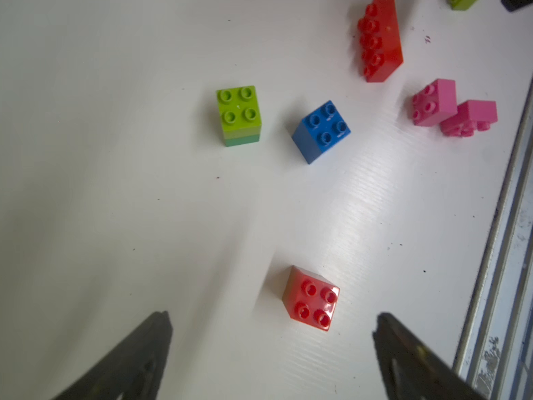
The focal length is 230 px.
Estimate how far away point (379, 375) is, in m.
0.21
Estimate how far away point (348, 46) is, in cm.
24.1
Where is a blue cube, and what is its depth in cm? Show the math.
Position in the image: (321, 130)
Opposite edges: (307, 115), (330, 147)
Size in the image = sqrt((330 - 307)^2 + (147 - 115)^2) = 39 px
True size: about 3.1 cm
Depth = focal length * true size / size in the image = 230 * 3.1 / 39 = 18.3 cm
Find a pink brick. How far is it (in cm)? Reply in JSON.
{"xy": [434, 102], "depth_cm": 21.8}
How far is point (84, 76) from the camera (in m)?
0.20
